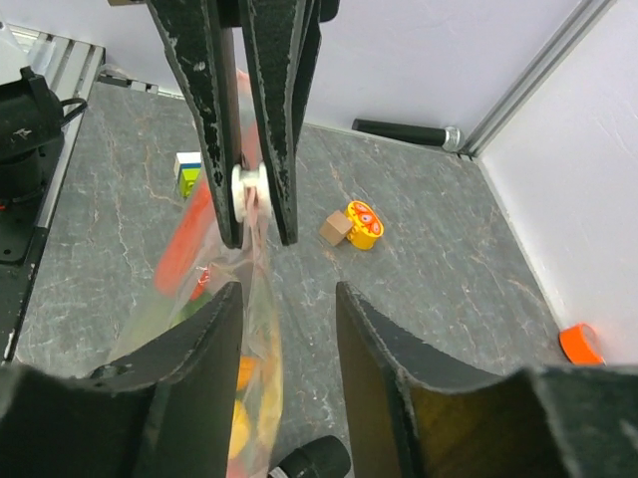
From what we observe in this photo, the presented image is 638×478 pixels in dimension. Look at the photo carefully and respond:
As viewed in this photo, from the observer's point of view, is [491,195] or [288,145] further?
[491,195]

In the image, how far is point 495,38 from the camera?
741mm

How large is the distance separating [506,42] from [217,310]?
806 millimetres

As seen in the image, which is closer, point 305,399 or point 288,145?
point 288,145

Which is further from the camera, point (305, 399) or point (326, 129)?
point (326, 129)

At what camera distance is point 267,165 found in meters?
0.11

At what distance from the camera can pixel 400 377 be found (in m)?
0.07

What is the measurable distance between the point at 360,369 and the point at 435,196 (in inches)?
27.09

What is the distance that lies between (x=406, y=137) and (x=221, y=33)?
0.79m

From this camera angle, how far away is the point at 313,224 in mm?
600

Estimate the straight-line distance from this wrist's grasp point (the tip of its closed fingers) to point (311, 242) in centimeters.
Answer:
42.9

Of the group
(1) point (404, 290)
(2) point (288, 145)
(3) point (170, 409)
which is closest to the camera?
(3) point (170, 409)

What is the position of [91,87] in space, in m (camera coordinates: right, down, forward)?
(-0.328, -0.218, 0.598)

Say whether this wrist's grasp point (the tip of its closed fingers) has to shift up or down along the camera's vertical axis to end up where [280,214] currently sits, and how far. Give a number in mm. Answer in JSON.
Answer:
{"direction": "up", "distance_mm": 24}

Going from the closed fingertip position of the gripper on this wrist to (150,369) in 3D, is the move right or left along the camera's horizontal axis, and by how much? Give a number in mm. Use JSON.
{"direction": "left", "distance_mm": 19}

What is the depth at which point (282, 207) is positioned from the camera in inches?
4.67

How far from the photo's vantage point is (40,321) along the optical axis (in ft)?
1.27

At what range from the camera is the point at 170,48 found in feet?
0.32

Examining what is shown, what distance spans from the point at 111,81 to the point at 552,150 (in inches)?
28.75

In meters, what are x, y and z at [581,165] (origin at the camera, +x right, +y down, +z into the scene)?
(0.413, -0.115, 0.701)

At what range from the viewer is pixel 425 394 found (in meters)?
0.05

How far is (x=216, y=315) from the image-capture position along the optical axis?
10.7cm

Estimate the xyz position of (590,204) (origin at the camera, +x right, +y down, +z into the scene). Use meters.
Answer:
(0.414, -0.052, 0.681)

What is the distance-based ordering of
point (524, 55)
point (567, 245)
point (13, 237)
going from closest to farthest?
point (13, 237) < point (567, 245) < point (524, 55)

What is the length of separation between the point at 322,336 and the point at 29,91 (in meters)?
0.38

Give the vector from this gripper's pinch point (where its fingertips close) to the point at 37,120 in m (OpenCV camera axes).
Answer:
(-0.246, -0.125, 0.226)

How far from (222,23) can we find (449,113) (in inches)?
32.82
